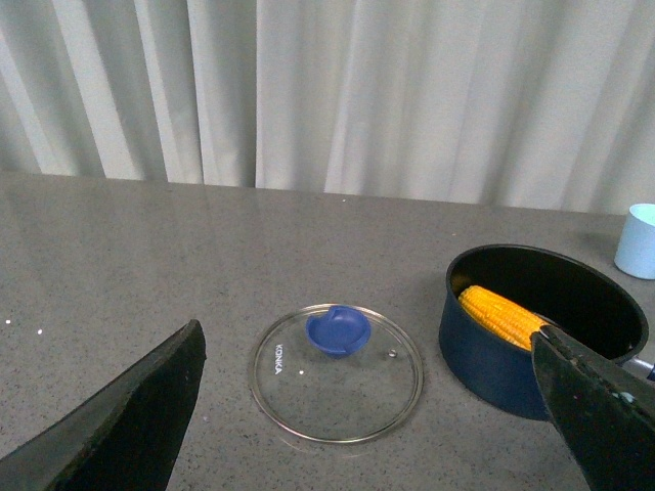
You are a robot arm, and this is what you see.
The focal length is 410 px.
Comparing the corn with the pot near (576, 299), the fingertips are nearer to the corn.
